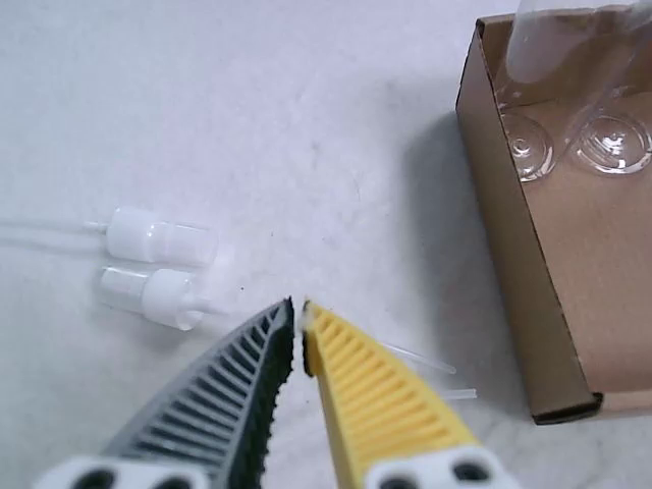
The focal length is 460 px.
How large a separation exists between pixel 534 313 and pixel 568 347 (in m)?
0.028

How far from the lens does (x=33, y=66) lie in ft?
1.123

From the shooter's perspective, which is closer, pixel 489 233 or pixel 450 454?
pixel 450 454

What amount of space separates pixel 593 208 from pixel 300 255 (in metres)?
0.154

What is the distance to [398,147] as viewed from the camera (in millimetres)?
269

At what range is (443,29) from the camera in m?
0.307

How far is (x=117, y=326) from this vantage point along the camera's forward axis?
0.241 meters

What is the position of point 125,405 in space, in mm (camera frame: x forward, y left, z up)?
(220, 96, -74)

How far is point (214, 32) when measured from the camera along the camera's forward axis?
335 millimetres

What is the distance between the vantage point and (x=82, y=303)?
24.9 cm

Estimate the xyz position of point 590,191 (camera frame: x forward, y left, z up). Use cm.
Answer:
(24.4, -13.9, 3.1)

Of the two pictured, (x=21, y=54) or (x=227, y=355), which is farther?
(x=21, y=54)

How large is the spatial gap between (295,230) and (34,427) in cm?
16.0

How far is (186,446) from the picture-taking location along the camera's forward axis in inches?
3.29

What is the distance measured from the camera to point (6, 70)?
13.54 inches

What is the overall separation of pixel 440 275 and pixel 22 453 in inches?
8.57

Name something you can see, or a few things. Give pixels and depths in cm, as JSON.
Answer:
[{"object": "thin dip tube", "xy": [423, 359], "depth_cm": 21.2}]

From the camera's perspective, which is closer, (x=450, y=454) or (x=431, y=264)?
(x=450, y=454)
